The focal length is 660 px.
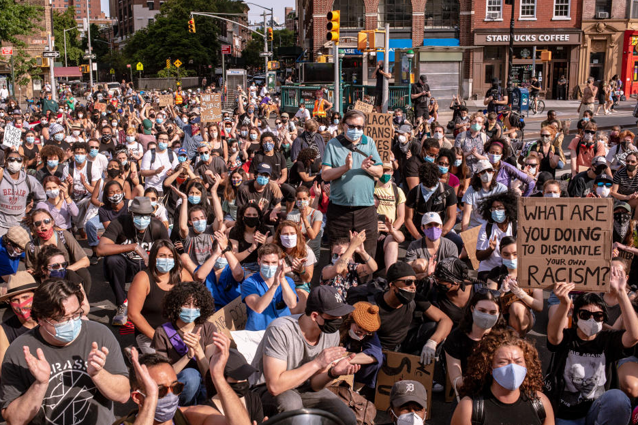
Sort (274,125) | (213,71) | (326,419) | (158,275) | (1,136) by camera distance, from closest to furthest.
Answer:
(326,419) → (158,275) → (1,136) → (274,125) → (213,71)

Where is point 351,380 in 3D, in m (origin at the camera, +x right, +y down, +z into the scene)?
(0.25, 1.28, 5.05)

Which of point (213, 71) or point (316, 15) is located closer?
point (316, 15)

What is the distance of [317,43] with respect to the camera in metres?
45.9

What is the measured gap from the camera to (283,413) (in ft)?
7.19

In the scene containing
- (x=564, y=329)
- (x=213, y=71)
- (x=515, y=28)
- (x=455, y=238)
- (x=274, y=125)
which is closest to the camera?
(x=564, y=329)

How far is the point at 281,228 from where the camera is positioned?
252 inches

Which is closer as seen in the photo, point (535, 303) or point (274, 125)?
point (535, 303)

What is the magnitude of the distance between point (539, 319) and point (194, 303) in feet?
13.6

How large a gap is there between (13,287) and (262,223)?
9.80 ft

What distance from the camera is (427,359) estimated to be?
530cm

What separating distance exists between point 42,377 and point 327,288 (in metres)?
1.86

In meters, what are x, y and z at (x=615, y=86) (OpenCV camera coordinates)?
(14.76, -6.25, 32.86)

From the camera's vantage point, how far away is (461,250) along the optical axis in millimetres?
7126

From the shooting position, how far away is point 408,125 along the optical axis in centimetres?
1267

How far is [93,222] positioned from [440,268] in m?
5.39

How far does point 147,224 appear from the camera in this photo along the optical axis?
23.9ft

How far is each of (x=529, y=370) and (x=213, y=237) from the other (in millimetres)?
4201

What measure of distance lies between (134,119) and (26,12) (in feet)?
61.3

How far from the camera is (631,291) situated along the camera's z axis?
670cm

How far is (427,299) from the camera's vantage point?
5827 mm

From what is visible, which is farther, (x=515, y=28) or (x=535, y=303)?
(x=515, y=28)

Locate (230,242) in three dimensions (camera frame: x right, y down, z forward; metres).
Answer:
(-0.95, 0.32, 7.13)
